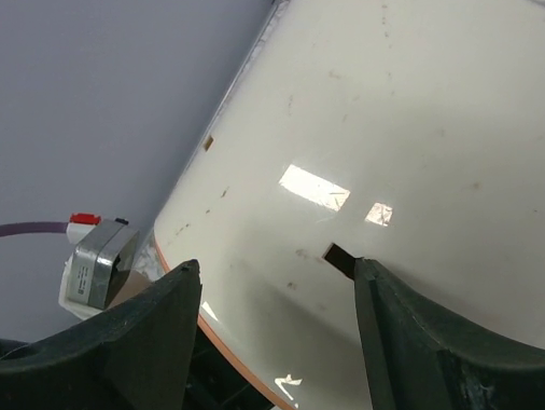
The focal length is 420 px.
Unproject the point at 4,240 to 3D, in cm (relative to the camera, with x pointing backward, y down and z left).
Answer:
(-63.5, 5.2, 39.2)

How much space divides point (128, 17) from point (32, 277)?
0.427m

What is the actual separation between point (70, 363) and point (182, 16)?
633 millimetres

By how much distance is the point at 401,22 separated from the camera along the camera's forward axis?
15.4 centimetres

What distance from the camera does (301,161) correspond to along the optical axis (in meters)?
0.166

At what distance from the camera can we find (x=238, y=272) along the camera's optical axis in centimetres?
17.1

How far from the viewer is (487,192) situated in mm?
139

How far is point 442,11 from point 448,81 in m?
0.026

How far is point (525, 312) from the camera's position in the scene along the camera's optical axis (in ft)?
0.475

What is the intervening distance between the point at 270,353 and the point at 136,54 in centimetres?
55.6

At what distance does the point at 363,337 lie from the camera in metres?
0.135

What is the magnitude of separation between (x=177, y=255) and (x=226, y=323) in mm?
47

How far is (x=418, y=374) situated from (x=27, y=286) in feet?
2.464

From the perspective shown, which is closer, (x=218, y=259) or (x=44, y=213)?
(x=218, y=259)

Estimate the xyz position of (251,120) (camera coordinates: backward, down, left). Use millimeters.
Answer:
(-194, -38, 9)

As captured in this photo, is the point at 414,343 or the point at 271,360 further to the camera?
the point at 271,360

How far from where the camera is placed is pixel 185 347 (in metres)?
0.125

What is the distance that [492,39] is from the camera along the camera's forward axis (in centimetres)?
13.8

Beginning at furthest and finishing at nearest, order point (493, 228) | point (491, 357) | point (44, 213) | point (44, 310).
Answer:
point (44, 310) → point (44, 213) → point (493, 228) → point (491, 357)

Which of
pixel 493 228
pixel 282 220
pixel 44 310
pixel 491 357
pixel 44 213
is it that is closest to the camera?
pixel 491 357

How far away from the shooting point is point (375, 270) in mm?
128

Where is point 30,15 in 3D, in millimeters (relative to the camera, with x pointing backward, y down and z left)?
(-525, -228, 291)

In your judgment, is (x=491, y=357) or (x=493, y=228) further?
(x=493, y=228)
